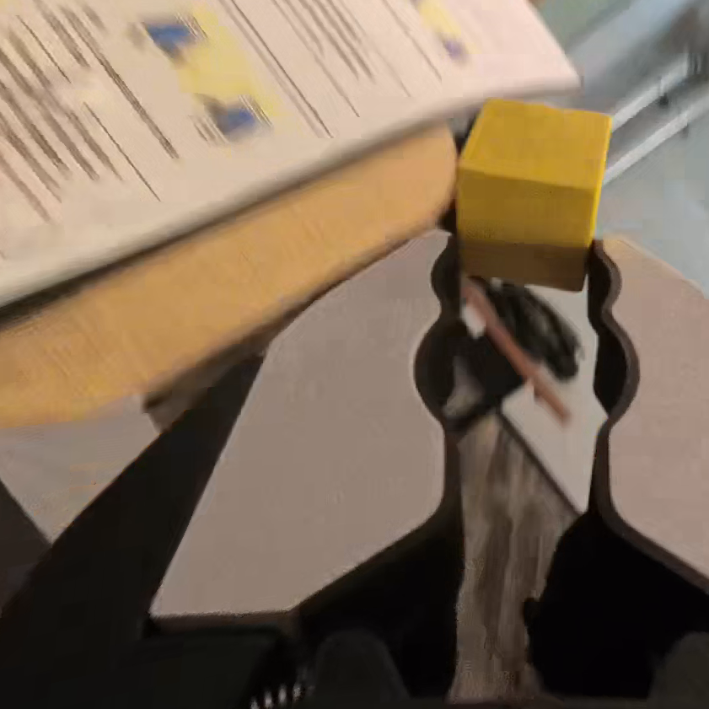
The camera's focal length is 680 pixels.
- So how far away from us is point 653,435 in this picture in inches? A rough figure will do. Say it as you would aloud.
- three inches
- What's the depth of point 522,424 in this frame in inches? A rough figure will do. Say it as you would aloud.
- one hundred eighty-three inches
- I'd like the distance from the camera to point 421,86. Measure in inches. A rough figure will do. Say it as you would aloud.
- thirteen inches
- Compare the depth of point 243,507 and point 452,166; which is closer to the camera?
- point 243,507
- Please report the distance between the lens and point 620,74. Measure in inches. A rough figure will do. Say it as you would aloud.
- one hundred fifty-five inches
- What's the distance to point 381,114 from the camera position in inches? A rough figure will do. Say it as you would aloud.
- twelve inches
